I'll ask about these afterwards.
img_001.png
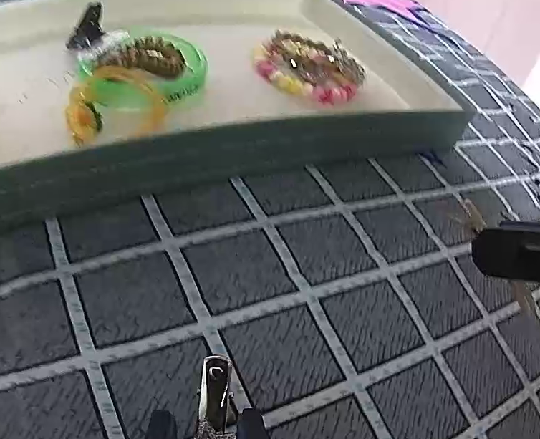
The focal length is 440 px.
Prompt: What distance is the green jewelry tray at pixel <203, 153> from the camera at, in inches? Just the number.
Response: 7.3

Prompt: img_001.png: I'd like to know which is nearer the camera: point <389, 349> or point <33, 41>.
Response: point <389, 349>

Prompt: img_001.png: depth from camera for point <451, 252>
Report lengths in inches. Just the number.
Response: 8.4

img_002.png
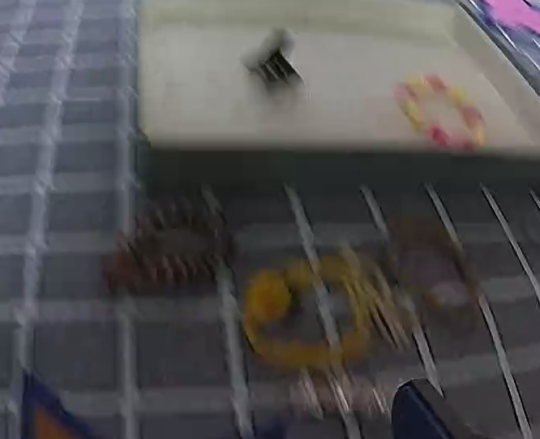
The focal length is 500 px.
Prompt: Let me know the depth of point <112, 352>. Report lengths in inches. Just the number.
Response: 7.3

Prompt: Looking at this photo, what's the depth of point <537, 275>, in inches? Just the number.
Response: 10.0

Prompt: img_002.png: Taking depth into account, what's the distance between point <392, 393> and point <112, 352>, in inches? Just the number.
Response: 4.6

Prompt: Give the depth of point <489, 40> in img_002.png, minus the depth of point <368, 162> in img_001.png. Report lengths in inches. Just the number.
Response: 5.3

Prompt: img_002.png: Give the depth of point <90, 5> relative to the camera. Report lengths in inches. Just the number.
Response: 14.4

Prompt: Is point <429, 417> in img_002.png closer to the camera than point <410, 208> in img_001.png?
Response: Yes.

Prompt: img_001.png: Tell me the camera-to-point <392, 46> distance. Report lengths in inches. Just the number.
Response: 12.3

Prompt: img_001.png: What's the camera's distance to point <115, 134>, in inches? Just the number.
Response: 8.2

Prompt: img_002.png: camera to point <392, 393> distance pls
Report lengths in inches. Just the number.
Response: 7.7

